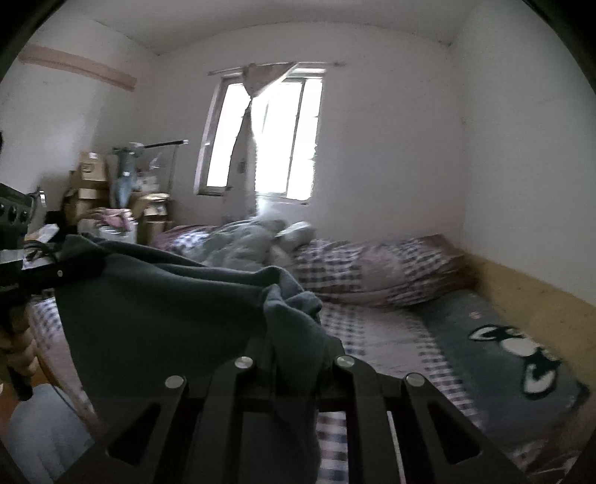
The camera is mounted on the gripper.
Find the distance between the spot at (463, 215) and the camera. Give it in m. 1.339
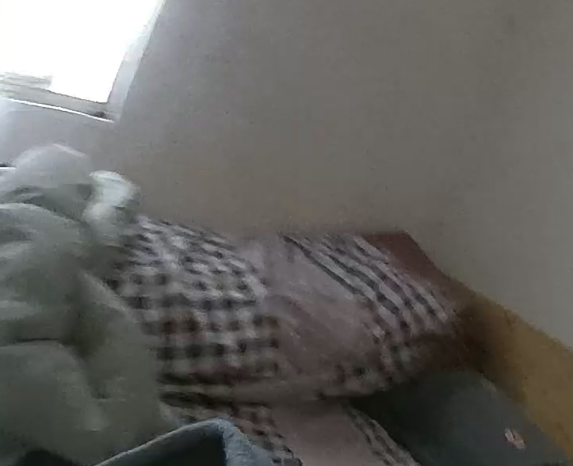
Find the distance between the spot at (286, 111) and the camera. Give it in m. 1.393
